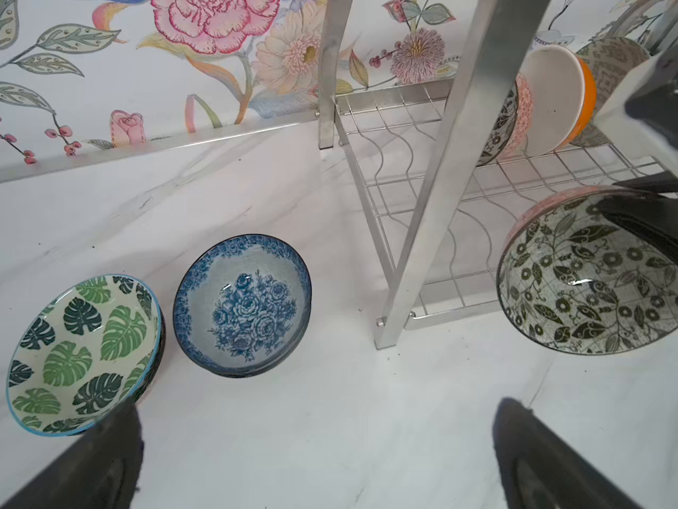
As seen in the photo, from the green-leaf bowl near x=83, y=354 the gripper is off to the right.
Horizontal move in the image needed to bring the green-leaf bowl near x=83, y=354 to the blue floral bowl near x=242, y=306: right.
